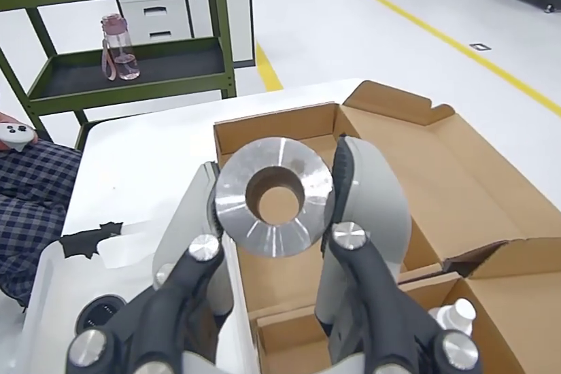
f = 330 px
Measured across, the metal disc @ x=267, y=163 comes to 37 millimeters.
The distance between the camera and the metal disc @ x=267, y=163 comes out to 107 millimeters.
